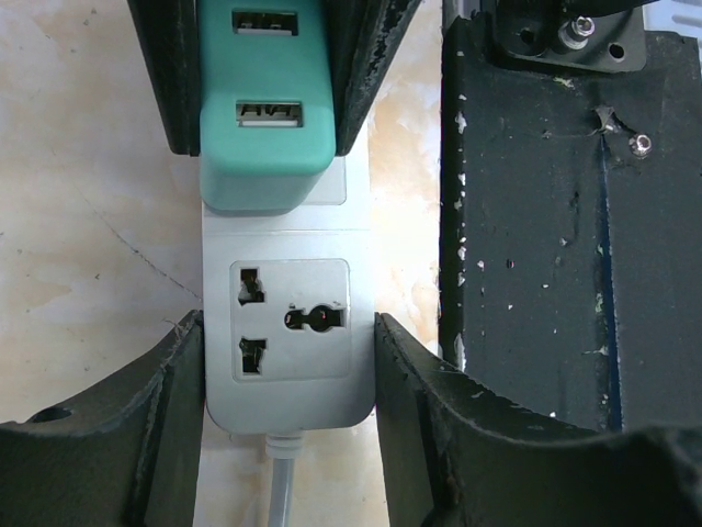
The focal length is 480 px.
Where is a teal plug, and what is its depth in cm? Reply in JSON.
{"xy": [267, 98], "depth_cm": 8.7}
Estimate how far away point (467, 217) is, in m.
0.183
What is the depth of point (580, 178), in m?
0.192
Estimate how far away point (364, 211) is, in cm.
13.6
